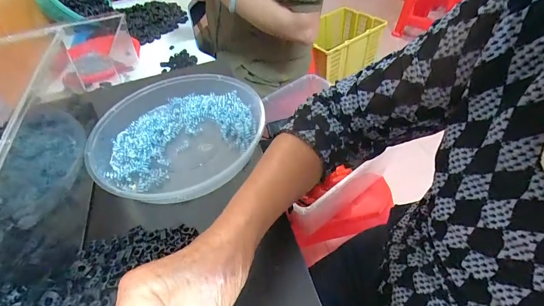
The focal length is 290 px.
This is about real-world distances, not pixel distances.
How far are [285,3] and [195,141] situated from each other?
41.9cm

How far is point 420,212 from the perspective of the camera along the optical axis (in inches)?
13.21

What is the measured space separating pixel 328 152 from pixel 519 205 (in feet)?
0.514

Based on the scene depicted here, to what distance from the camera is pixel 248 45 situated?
31.02 inches

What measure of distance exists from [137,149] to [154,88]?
0.392ft

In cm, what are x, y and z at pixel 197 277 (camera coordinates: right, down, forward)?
(-4.6, 7.8, 18.1)

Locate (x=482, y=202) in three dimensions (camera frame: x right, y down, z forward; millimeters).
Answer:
(165, 38, 227)

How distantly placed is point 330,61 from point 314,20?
92.8 cm

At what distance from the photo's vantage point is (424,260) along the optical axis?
0.967ft

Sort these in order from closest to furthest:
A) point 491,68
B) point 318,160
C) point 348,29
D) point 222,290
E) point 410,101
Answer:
point 222,290, point 491,68, point 410,101, point 318,160, point 348,29

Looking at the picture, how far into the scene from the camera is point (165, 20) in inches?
38.95

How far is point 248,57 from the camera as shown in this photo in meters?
0.834

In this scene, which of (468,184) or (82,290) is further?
(82,290)

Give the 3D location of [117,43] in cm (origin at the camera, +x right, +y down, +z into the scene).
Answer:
(-40.8, -28.9, 76.8)

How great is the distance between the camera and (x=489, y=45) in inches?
7.83

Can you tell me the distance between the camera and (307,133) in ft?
0.975

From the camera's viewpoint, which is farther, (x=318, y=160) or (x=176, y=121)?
(x=176, y=121)

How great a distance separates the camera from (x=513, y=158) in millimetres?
201

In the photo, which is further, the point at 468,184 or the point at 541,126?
the point at 468,184

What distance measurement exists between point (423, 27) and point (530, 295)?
2.501 metres

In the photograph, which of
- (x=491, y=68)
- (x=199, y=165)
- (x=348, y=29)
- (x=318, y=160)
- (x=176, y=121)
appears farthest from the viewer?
(x=348, y=29)

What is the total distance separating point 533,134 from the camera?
0.192m

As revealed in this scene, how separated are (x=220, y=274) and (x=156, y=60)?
765 mm
